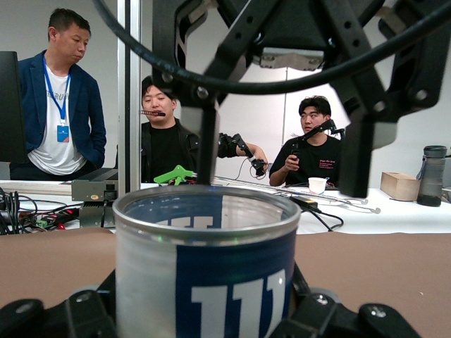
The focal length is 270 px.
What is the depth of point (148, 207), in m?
0.139
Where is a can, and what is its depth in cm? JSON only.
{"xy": [211, 274], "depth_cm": 8.5}
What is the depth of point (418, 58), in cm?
13.7
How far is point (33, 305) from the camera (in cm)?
10.4
